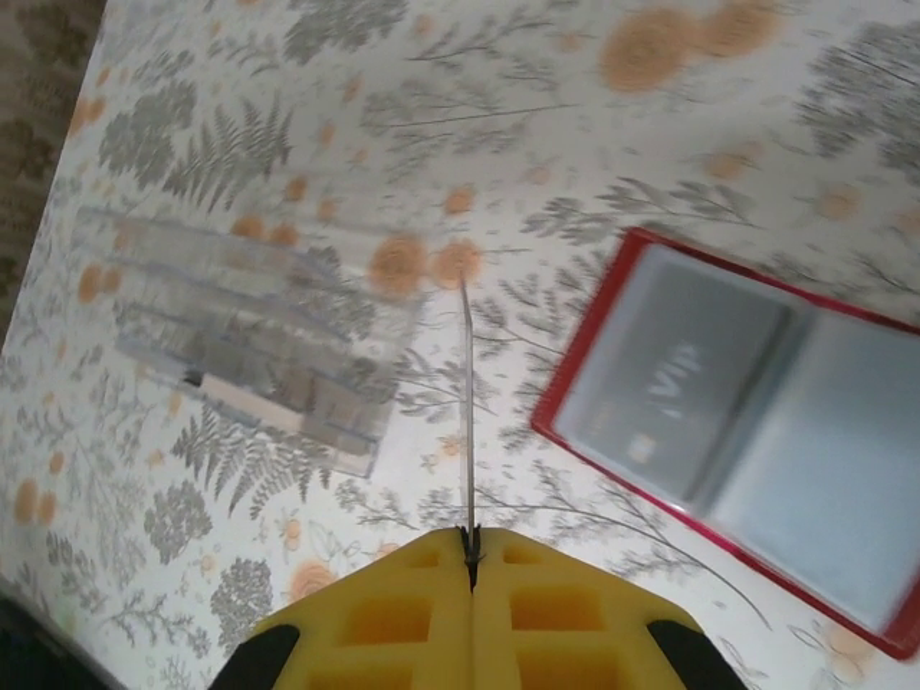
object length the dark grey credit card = 3.7 inches.
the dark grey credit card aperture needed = 2.5 inches.
